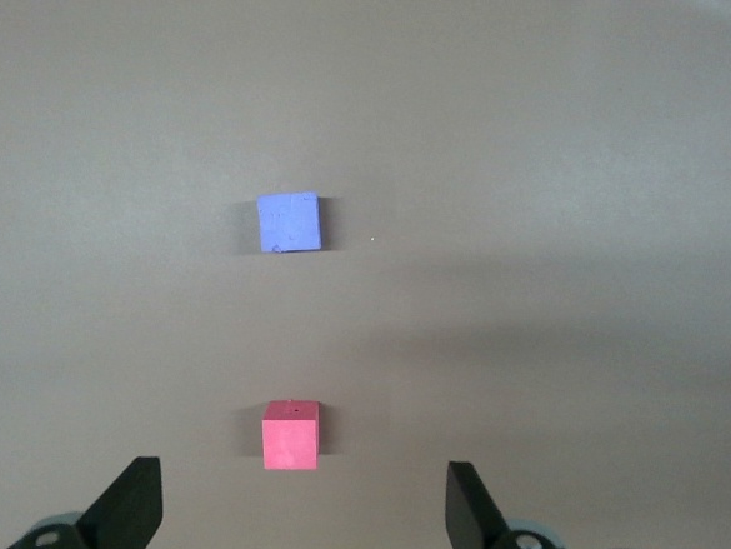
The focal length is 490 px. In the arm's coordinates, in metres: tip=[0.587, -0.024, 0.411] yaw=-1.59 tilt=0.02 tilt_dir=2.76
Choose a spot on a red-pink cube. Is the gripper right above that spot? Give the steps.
Red-pink cube: at (290, 422)
Where the gripper would land: (329, 320)
Gap right in the picture ≈ -0.045 m
Gap up in the picture ≈ -0.107 m
Picture right, in the arm's axes = (cos(yaw), sin(yaw)) = (cos(-1.59), sin(-1.59)) = (-0.019, -1.000)
Picture up, in the arm's axes = (-sin(yaw), cos(yaw)) = (1.000, -0.019)
Move = gap right * picture right + gap up * picture up = -0.045 * (-0.019, -1.000) + (-0.107) * (1.000, -0.019) = (-0.106, 0.047) m
New position = tip + move = (0.587, -0.024) + (-0.106, 0.047) = (0.481, 0.023) m
Length of the move = sqrt((-0.106)^2 + 0.047^2) = 0.116 m
Lined up (within 0.02 m)? 0.116 >= 0.02, so no
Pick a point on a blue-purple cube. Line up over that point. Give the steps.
Blue-purple cube: at (288, 215)
Where the gripper would land: (329, 320)
Gap right in the picture ≈ -0.039 m
Gap up in the picture ≈ 0.119 m
Picture right, in the arm's axes = (cos(yaw), sin(yaw)) = (cos(-1.59), sin(-1.59)) = (-0.019, -1.000)
Picture up, in the arm's axes = (-sin(yaw), cos(yaw)) = (1.000, -0.019)
Move = gap right * picture right + gap up * picture up = -0.039 * (-0.019, -1.000) + 0.119 * (1.000, -0.019) = (0.120, 0.037) m
New position = tip + move = (0.587, -0.024) + (0.120, 0.037) = (0.707, 0.013) m
Length of the move = sqrt(0.120^2 + 0.037^2) = 0.126 m
Lined up before the move (within 0.02 m)? 0.126 >= 0.02, so no
